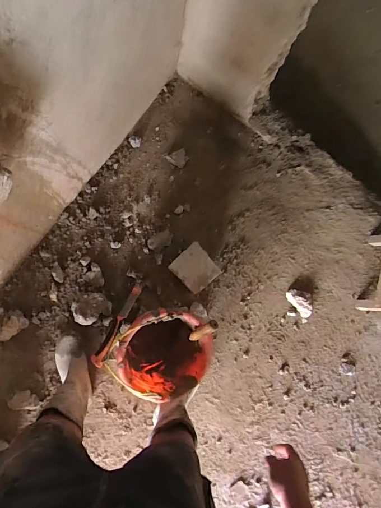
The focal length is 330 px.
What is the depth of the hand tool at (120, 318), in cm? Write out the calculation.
Edge pixels: (139, 282), (94, 365)
Actual size across the view ≈ 32.7 cm
Size in the image = sqrt((139 - 94)^2 + (365 - 282)^2) = 94 px
Depth = focal length * actual size / size in the image = 330 * 32.7 / 94 = 114.8 cm
